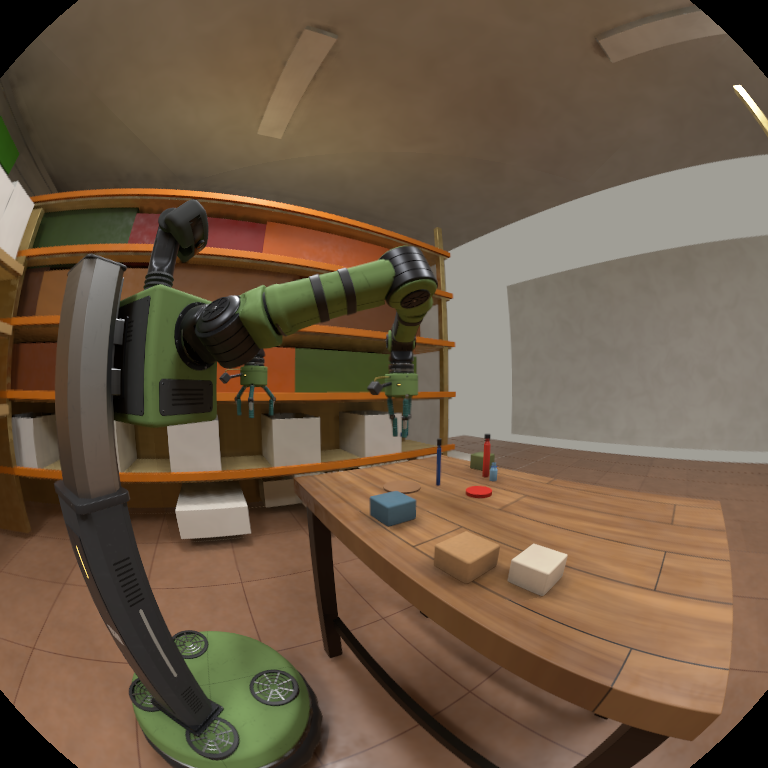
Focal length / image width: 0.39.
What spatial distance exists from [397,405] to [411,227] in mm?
2732

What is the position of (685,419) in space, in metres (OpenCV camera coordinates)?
(5.056, 0.595, 3.081)

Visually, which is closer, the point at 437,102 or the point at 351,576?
the point at 351,576

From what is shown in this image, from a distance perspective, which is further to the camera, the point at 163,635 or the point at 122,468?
the point at 122,468

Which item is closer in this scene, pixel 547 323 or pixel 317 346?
pixel 317 346

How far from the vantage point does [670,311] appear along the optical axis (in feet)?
10.764

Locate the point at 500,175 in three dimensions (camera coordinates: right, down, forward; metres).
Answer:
(1.325, -2.372, 2.599)

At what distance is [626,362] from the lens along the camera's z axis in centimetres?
410.2

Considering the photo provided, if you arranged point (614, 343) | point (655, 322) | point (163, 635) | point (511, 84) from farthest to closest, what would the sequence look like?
point (614, 343) → point (655, 322) → point (511, 84) → point (163, 635)

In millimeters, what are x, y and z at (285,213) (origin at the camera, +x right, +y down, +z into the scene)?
(-735, -1272, 1871)

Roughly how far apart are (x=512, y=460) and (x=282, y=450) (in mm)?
3300

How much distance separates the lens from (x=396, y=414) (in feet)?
8.214

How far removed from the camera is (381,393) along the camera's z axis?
2.271 meters

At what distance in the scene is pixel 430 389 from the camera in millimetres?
4601

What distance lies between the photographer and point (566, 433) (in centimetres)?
516.4

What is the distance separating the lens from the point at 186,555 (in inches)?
52.62

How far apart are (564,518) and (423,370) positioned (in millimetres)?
4085

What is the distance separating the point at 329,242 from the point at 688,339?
18.459 ft

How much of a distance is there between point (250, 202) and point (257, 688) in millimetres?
2536

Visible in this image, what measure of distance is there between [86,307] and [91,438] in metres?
0.195

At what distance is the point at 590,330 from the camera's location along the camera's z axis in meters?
4.717

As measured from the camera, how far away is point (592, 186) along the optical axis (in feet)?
7.756

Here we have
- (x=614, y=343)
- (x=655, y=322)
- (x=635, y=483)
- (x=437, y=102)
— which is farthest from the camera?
(x=614, y=343)
